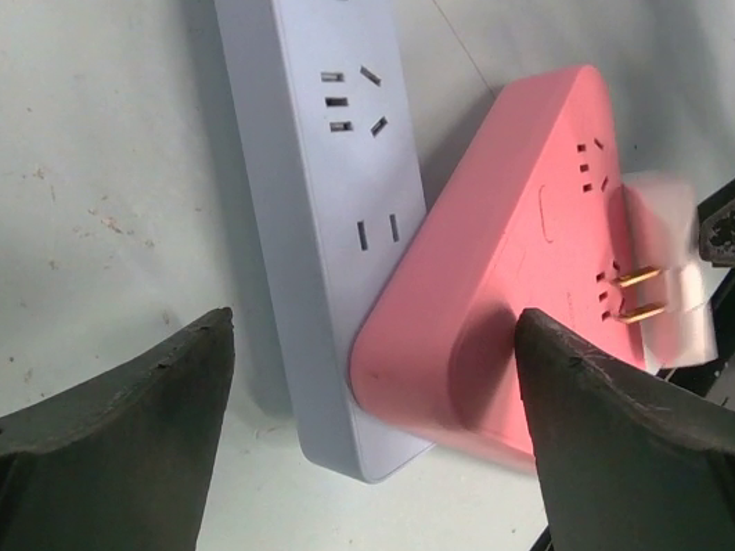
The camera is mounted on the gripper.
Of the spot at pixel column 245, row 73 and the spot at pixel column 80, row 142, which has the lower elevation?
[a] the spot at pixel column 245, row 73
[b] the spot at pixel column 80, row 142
[b]
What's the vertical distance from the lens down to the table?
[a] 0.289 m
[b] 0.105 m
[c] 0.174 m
[c]
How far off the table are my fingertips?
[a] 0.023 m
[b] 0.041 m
[b]
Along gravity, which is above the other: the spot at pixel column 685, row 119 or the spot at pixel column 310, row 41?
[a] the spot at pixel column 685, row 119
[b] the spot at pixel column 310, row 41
[b]
